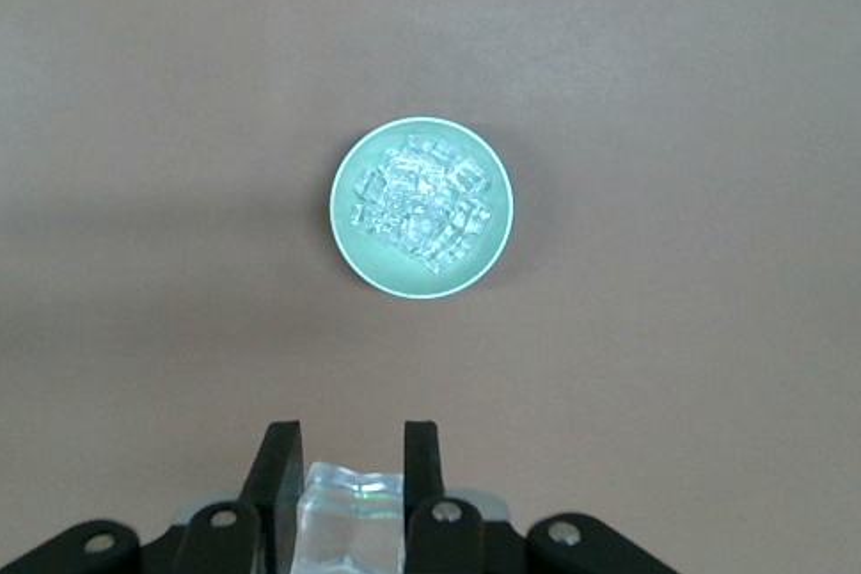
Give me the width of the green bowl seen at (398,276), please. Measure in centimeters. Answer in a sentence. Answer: Width-wise, the green bowl seen at (398,276) comes in at 13.7 cm.
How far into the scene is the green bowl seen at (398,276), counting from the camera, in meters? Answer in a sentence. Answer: Along the camera's viewing axis, the green bowl seen at (398,276) is 0.534 m out.
